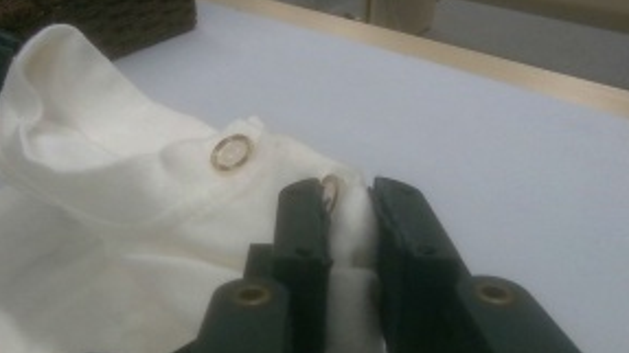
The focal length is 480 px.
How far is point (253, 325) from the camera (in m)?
0.063
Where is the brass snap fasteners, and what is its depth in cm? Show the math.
Position in the image: (231, 152)
Endpoints: (215, 169), (247, 136)
Span in the image = sqrt((247 - 215)^2 + (169 - 136)^2) = 46 px
Physical span ≈ 1.4 cm
Distance from the camera = focal length * physical span / span in the image = 480 * 1.4 / 46 = 14.6 cm
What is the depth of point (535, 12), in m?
1.478
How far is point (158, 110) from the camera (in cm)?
18.7
